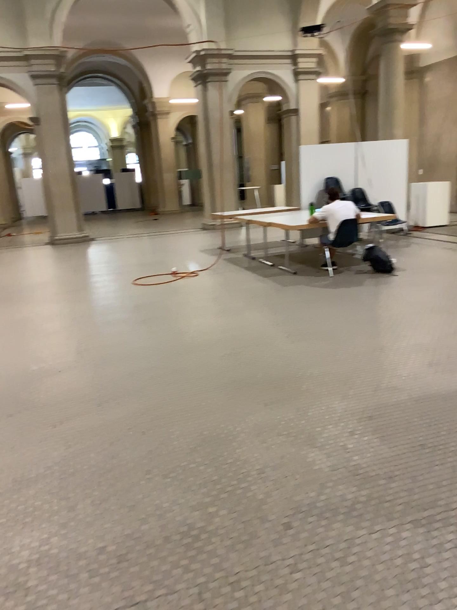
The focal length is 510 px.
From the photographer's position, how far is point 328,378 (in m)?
3.73

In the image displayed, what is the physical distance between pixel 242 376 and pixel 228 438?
926 mm

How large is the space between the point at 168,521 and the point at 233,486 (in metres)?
0.38

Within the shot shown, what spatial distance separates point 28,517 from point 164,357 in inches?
81.8

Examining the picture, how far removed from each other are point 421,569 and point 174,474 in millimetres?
1262

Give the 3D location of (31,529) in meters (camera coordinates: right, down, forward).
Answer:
(-0.90, 1.06, 2.32)

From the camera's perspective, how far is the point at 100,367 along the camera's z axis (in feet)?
13.9

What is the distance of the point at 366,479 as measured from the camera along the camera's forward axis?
2502mm

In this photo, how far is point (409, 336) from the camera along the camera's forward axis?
4.45 metres

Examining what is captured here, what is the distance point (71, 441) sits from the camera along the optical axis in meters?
3.09

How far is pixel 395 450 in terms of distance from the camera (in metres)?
2.74

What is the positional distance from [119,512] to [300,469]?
3.04ft

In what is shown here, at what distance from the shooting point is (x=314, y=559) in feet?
6.59

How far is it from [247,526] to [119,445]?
1.07 m

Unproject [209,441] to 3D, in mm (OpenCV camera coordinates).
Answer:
(-106, 836, 2969)

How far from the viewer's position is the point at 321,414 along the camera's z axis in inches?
126

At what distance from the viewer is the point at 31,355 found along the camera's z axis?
15.2 ft

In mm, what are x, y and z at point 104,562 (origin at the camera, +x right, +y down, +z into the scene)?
(-504, 1084, 2078)
